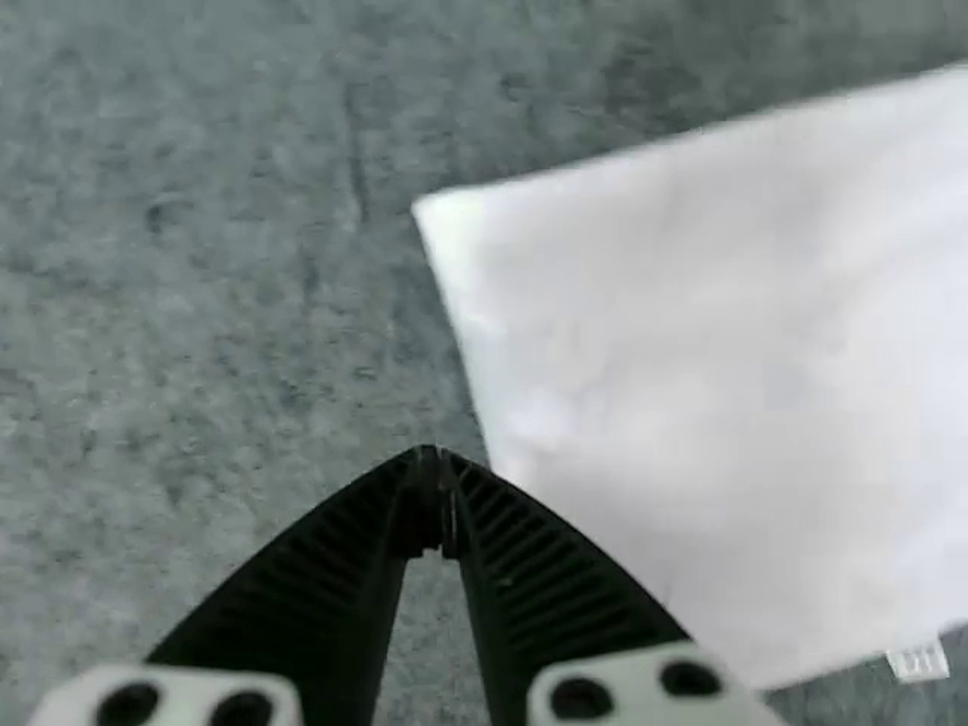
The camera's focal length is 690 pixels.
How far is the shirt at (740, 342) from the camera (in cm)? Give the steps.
Actual span ≈ 16.5 cm
Opposite edges: (689, 133), (822, 673)
Apparent span = √((822 - 689)² + (673 - 133)²) = 556 px
Depth = focal length × actual span / apparent span = 690 × 16.5 / 556 = 20.5 cm
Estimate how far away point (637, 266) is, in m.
0.189
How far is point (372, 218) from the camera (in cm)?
18.2
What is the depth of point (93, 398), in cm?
18.3
